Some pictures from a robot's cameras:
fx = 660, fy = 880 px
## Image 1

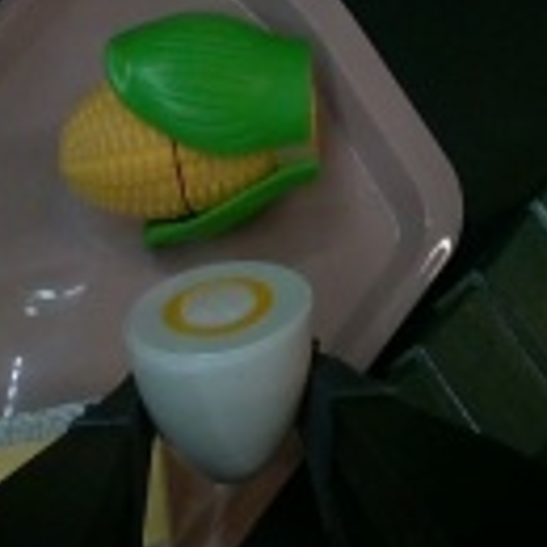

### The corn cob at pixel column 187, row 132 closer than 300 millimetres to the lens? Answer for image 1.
Yes

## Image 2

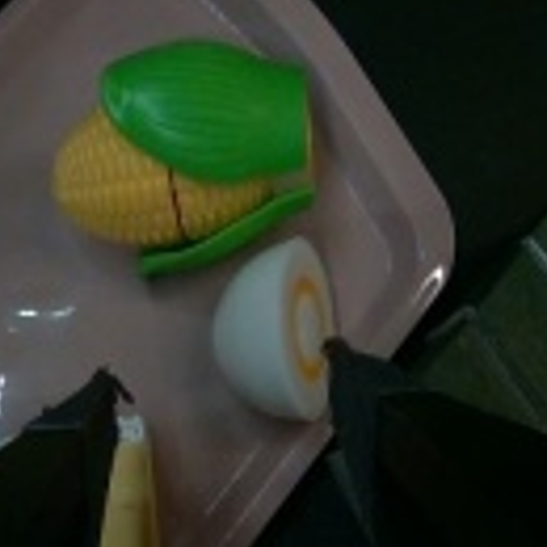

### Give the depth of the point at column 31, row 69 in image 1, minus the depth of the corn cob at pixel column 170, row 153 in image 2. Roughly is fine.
35 millimetres

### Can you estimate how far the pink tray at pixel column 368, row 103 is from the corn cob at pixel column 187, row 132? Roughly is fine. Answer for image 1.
63 millimetres

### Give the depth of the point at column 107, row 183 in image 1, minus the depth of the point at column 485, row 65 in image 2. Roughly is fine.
-50 millimetres

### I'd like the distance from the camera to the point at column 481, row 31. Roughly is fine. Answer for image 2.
251 millimetres

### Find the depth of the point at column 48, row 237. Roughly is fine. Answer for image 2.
217 millimetres

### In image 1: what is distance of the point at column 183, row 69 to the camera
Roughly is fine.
193 millimetres

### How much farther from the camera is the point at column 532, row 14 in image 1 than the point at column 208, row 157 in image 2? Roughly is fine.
55 millimetres

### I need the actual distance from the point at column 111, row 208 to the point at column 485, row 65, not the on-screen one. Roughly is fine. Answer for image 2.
142 millimetres

